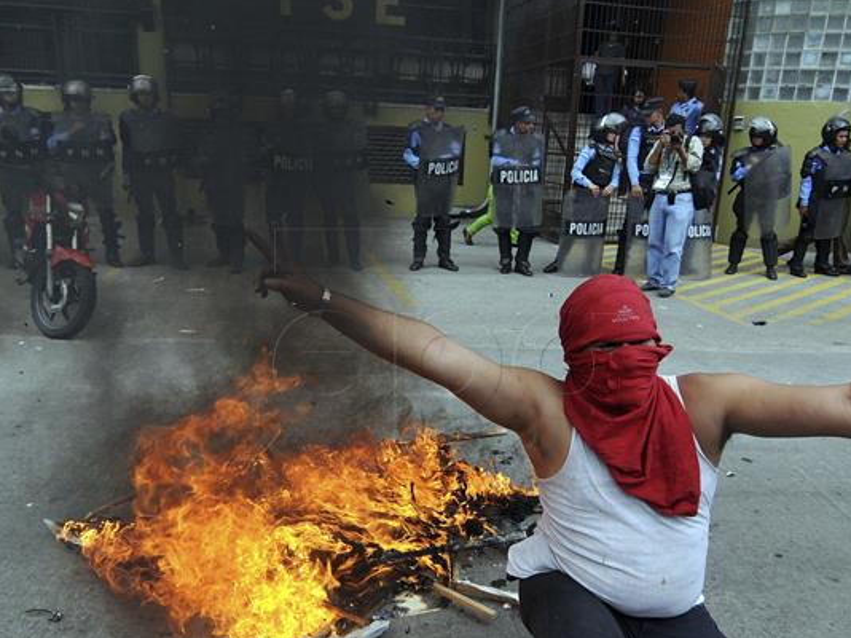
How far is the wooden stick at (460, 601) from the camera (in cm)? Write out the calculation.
Edges: (431, 587), (495, 617)
True span ~ 24.4 cm
Span in pixels = sqrt((495 - 431)**2 + (617 - 587)**2) = 71 px
Focal length ~ 690 px
Depth = focal length * true span / span in pixels = 690 * 24.4 / 71 = 237.1 cm
